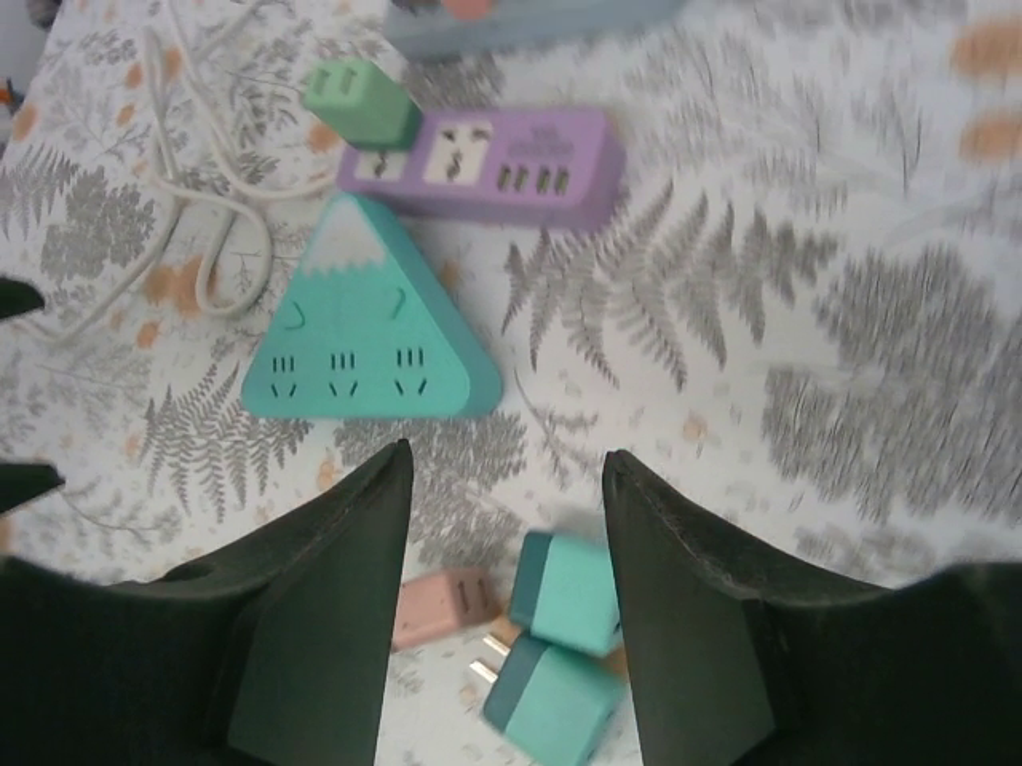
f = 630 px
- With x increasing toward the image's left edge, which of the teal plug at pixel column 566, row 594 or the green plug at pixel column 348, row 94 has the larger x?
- The green plug.
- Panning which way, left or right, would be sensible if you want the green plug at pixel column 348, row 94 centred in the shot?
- Left.
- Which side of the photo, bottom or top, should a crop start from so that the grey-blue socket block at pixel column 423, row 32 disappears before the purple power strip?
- Top.
